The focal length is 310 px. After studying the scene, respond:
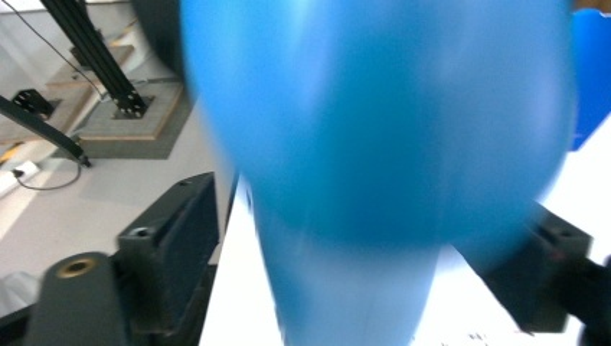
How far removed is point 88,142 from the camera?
4.923 feet

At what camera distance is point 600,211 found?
300mm

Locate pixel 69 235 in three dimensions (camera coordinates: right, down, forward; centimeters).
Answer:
(-89.8, 24.1, 118.7)

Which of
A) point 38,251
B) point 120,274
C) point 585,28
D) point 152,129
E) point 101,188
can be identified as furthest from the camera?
point 152,129

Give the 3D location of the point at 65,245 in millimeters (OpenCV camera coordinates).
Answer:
(-895, 274, 1161)

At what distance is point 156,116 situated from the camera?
5.013 ft

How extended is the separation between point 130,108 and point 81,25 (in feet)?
1.319

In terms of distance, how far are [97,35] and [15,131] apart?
0.807m

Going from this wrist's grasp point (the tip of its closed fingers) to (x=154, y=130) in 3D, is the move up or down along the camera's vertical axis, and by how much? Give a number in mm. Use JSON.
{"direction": "up", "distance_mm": 204}

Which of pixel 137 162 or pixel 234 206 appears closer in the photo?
pixel 234 206

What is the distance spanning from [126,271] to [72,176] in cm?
165.0

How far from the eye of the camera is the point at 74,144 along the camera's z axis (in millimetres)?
1324

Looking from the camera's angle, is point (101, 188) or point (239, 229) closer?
point (239, 229)

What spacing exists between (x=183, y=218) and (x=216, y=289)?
24.7cm

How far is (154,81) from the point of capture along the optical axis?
1.728 m

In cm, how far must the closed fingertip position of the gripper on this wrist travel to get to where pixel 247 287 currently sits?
21.9

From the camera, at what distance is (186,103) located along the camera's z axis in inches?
63.06

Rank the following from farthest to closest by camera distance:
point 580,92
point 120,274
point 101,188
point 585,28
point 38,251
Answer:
point 101,188
point 38,251
point 580,92
point 585,28
point 120,274

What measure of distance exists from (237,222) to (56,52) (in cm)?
262.1

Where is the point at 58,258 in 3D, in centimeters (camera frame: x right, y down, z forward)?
(-89.6, 31.3, 112.9)

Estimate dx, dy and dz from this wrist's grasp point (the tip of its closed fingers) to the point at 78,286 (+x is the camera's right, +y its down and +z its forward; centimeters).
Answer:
(-5.2, 1.5, -5.4)

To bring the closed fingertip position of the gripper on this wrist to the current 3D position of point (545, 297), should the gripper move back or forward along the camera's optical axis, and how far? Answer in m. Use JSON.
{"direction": "back", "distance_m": 0.050}

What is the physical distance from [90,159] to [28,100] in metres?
0.504

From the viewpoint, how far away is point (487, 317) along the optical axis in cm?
25.5

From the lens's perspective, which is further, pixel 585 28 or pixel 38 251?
pixel 38 251

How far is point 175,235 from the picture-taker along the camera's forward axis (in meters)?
0.073

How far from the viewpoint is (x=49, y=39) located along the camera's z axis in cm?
229.2
